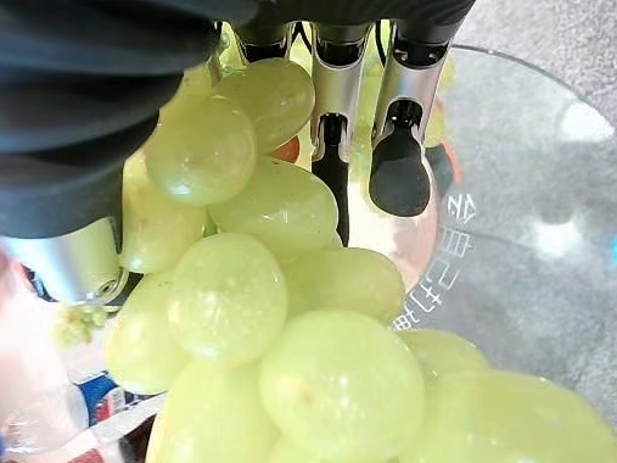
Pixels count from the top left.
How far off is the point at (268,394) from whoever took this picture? about 0.073 meters
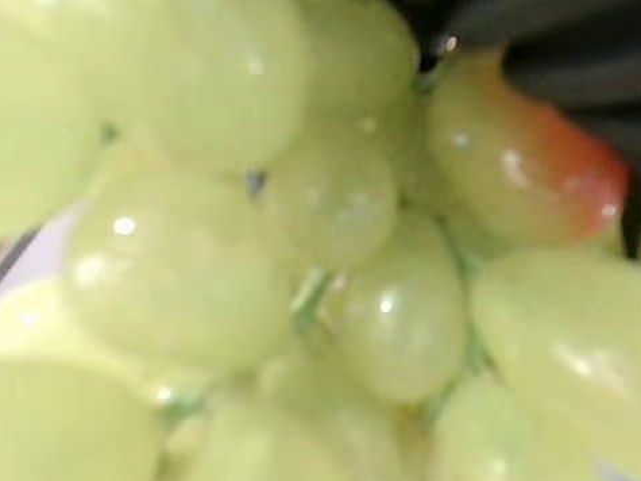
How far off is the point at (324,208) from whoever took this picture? about 0.099 meters
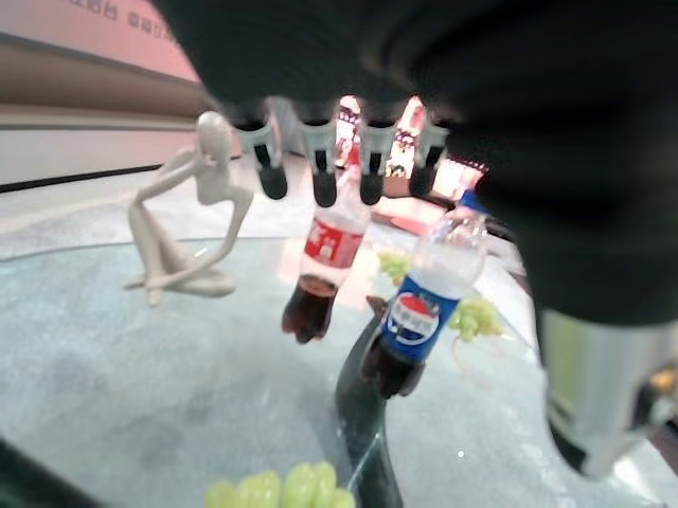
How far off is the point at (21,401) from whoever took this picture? about 0.227 meters
